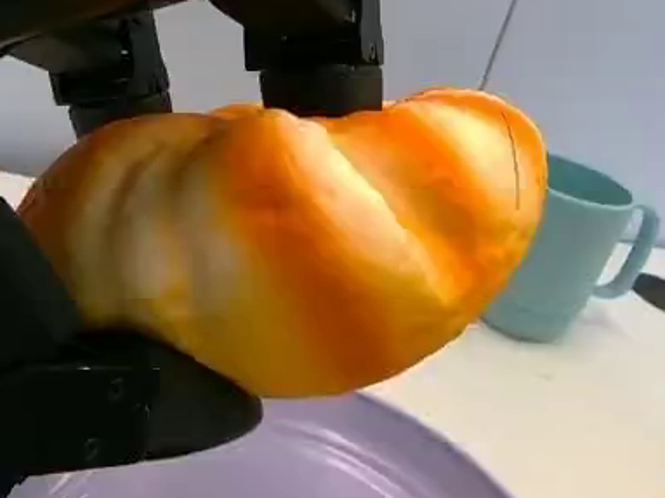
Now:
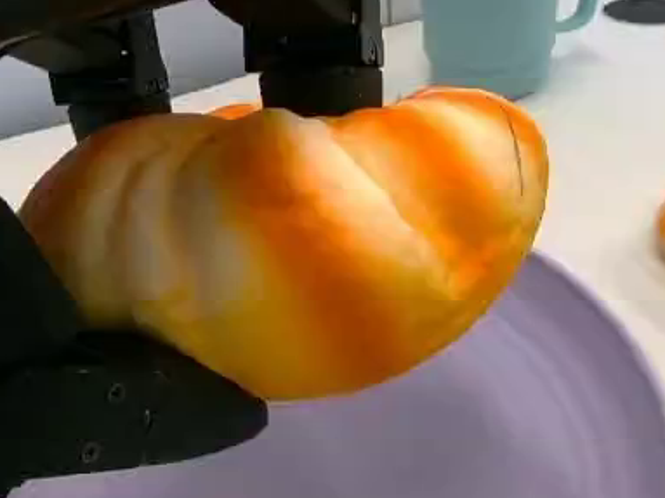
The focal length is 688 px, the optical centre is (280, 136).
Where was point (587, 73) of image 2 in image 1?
[606, 341]
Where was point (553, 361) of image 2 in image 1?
out of view
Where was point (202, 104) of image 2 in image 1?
hidden
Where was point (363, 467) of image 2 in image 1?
out of view
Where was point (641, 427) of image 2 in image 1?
out of view
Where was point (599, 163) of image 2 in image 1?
[597, 442]
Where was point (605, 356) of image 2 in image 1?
out of view
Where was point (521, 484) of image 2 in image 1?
out of view
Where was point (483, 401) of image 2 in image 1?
out of view
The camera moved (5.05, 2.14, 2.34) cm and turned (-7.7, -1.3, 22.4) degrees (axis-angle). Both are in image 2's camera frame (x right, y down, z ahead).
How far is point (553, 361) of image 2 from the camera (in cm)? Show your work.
Match in image 1: out of view, so can't triangulate
Depth ≈ 20.8 cm
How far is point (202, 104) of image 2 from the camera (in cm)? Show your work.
Match in image 1: hidden, so can't triangulate
Depth ≈ 42.6 cm
